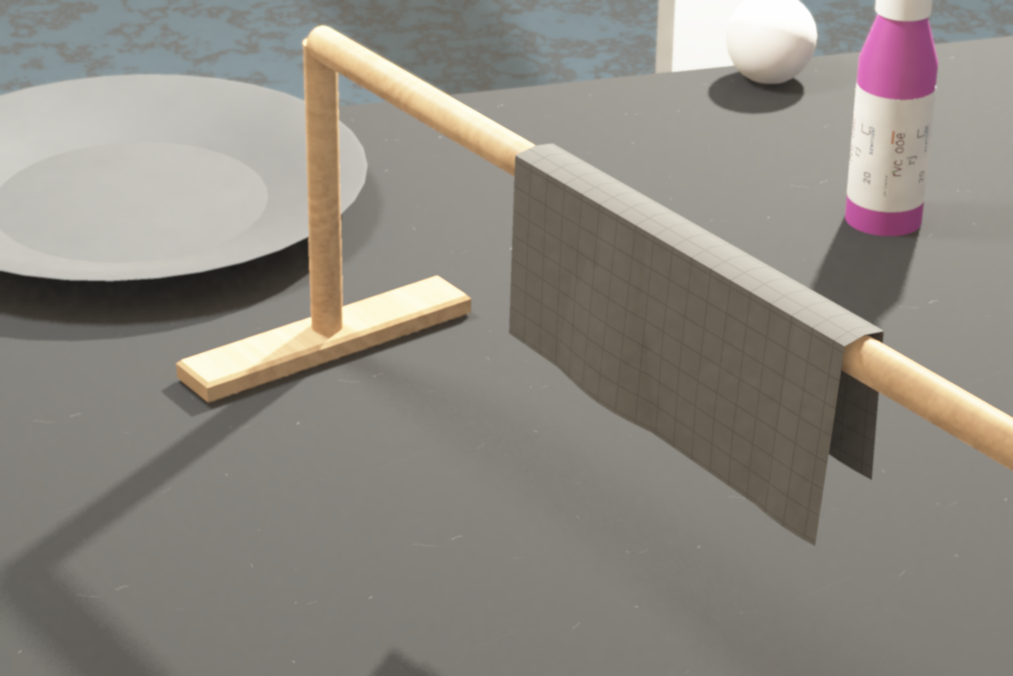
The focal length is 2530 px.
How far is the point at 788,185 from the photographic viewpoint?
147.3 centimetres

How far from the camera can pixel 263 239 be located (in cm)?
137.8

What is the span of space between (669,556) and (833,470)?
11.0 cm

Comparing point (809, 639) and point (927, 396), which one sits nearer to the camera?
point (927, 396)

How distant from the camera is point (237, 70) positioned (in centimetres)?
373.4

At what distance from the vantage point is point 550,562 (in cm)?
113.2

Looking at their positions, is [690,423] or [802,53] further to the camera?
[802,53]

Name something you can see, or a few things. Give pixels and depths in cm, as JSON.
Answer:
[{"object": "plate", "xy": [154, 176], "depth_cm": 146.5}, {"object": "ball", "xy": [771, 39], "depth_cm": 156.6}]

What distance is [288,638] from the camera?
42.49 inches

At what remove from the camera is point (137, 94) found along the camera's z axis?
5.027ft

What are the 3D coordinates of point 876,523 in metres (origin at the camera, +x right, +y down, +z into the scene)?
(0.170, 0.085, 1.163)

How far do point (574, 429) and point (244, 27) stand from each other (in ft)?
8.963

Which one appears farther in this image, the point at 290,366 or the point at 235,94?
the point at 235,94

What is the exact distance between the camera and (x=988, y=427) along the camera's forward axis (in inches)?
35.51

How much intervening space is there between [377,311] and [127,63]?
2521 mm

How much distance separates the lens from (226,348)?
127.3 centimetres

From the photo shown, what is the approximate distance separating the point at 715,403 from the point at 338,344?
316mm

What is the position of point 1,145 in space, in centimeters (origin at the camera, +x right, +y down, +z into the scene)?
(-29.5, -11.3, 148.3)
